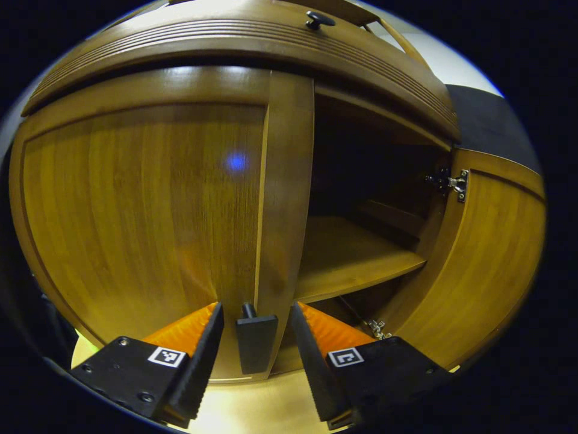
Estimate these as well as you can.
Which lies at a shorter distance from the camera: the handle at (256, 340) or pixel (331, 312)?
The handle at (256, 340).
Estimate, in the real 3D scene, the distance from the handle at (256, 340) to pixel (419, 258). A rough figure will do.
28 cm.
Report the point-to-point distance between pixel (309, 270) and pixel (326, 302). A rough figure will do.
35 cm.
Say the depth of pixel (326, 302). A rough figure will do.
47 cm.
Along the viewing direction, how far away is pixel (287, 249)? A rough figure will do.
13 cm.
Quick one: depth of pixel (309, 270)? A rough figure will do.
20 cm.
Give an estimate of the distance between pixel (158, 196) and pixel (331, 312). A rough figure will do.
49 cm.
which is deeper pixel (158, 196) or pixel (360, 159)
Pixel (360, 159).
